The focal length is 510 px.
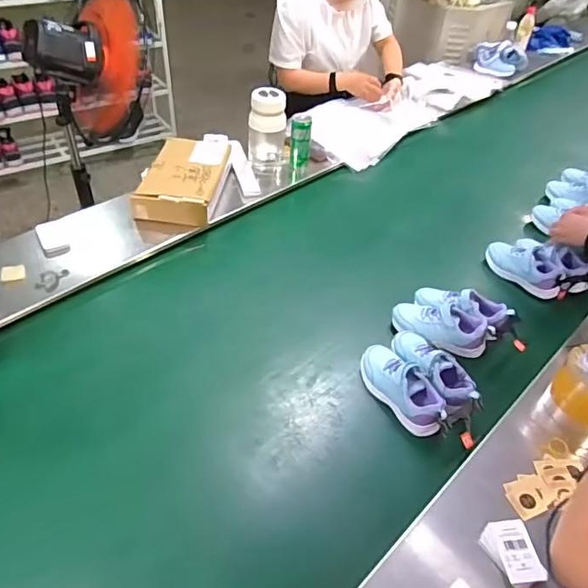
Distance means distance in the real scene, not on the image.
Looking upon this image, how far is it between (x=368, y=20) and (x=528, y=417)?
1468 mm

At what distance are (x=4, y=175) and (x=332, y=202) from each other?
5.893ft

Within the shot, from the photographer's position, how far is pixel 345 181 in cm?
148.0

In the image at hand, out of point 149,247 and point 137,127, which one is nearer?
point 149,247

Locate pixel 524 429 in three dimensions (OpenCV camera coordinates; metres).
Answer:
(0.416, 0.244, 0.916)

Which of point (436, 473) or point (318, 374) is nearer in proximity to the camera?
point (436, 473)

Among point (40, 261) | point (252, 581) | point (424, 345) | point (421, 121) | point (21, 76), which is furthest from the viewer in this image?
point (21, 76)

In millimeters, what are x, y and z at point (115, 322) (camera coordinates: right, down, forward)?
(-382, 61, 1087)

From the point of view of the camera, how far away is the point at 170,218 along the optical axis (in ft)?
3.88

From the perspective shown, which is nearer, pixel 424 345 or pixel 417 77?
pixel 424 345

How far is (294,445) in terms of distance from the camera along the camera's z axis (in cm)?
85.5

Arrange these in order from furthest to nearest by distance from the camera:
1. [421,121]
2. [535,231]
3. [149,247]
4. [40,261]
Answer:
1. [421,121]
2. [535,231]
3. [149,247]
4. [40,261]

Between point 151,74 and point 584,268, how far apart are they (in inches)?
85.55

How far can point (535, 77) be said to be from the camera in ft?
7.56

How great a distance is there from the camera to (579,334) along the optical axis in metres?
1.06

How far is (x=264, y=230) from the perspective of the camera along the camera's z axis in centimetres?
132.1

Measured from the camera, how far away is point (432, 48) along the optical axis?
2343 millimetres

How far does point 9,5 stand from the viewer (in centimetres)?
195.6

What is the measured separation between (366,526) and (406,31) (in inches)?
90.01

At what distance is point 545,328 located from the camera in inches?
46.44

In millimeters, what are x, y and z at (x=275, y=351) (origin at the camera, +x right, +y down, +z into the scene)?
(-36, 115, 1008)

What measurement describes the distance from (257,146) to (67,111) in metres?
0.62

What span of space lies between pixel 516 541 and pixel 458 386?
27.8 cm
